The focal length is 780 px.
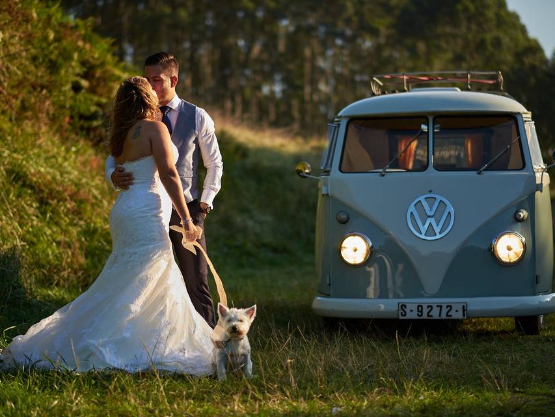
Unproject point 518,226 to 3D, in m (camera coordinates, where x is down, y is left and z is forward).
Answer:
(0.16, -2.15, 6.97)

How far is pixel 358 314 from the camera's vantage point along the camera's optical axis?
6.92 metres

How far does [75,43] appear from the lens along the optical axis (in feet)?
44.2

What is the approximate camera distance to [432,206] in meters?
6.98

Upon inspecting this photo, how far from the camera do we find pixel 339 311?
699 centimetres

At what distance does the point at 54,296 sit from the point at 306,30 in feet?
121

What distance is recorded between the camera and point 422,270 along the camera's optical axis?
690 centimetres

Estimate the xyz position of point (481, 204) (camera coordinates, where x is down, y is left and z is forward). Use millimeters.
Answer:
(-32, -1815, 6967)

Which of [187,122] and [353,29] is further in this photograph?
[353,29]

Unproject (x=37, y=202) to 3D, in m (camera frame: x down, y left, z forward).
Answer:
(-0.08, 3.17, 10.25)

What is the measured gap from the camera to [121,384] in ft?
16.3

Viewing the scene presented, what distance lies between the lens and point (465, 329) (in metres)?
7.94

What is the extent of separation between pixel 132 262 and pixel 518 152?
3848 mm

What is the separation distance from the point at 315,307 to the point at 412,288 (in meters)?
0.91

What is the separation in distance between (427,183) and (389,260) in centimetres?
79

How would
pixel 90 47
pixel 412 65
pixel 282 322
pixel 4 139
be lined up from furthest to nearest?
pixel 412 65 > pixel 90 47 > pixel 4 139 > pixel 282 322

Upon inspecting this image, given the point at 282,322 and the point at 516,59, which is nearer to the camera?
the point at 282,322

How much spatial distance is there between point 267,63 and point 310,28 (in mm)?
3191

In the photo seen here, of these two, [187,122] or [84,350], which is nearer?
[84,350]

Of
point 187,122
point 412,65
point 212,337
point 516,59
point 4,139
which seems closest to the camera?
point 212,337

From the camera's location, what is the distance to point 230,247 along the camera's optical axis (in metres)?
17.4

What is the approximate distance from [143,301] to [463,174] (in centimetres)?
329

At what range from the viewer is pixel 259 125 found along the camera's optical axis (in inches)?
1199
